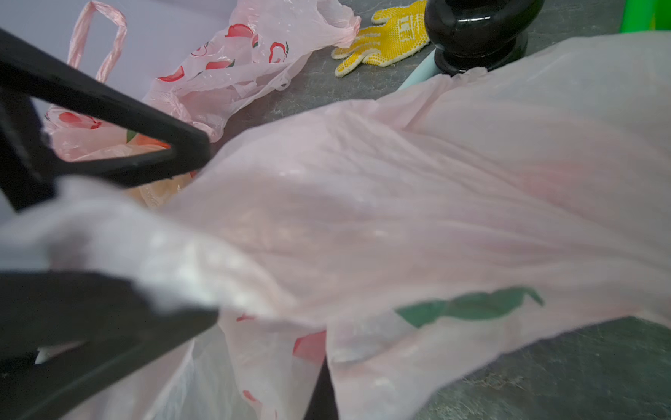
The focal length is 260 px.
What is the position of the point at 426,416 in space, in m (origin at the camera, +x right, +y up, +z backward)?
(0.069, -0.146, -0.193)

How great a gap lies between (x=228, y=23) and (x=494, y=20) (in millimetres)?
600

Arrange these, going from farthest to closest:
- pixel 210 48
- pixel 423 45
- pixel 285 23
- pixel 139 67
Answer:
pixel 210 48, pixel 139 67, pixel 285 23, pixel 423 45

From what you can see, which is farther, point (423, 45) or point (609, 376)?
point (423, 45)

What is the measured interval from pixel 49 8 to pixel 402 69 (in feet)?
1.805

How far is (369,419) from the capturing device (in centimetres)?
6.4

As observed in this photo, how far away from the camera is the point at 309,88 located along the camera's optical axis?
1.434 ft

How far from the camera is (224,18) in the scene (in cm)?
59.2

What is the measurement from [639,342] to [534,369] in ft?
0.219

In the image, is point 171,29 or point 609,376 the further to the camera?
point 171,29

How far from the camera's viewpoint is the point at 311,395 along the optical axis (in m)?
0.067

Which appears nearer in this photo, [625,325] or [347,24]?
[625,325]

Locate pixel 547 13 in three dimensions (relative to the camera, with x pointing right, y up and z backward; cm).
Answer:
(27.0, 23.4, -31.8)

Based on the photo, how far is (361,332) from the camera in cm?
12.8

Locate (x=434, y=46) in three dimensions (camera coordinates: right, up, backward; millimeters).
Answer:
(142, 218, -363)

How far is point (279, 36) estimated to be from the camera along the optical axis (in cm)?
46.6

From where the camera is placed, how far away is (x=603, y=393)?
6.41 inches

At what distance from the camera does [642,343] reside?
16.5 cm

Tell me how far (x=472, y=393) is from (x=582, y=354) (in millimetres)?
79

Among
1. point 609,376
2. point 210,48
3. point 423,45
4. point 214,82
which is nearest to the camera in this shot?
point 609,376

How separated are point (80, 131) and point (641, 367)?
567 millimetres

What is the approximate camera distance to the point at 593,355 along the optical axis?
172 millimetres

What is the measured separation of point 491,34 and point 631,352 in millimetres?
249
